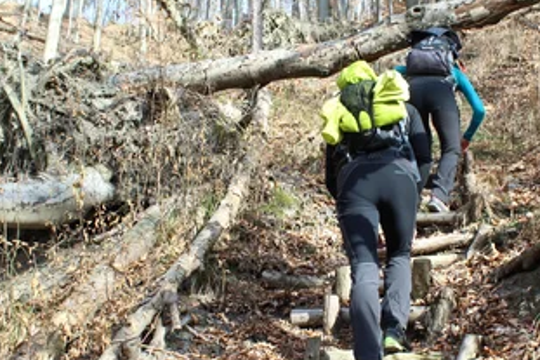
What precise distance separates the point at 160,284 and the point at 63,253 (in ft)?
3.50

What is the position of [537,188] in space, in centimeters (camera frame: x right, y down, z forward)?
(261, 8, 763)

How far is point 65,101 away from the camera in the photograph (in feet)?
25.1

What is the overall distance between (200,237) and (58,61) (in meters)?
2.54

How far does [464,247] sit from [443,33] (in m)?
1.93

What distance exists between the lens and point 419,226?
7.72 meters

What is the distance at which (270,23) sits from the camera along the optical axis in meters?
16.2

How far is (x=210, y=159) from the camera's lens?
7.72 metres

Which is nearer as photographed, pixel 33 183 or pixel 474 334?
pixel 474 334

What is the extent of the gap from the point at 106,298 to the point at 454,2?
445cm

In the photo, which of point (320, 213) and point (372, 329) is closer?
point (372, 329)

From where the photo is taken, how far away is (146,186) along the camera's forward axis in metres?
7.56

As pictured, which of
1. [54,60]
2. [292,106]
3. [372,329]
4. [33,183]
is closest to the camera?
[372,329]

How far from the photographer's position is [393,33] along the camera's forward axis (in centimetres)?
792

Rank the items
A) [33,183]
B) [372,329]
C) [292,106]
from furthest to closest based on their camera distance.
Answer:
1. [292,106]
2. [33,183]
3. [372,329]

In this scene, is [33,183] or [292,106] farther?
[292,106]

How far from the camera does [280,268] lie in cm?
720

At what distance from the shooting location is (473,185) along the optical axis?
24.8ft

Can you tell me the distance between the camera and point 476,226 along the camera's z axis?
23.5ft

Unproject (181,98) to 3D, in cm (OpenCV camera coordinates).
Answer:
(-87, -81, 805)

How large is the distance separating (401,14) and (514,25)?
6209mm

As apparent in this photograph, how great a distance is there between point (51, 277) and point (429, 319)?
117 inches

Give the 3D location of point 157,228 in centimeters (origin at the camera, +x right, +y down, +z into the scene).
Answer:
(-97, 42, 698)
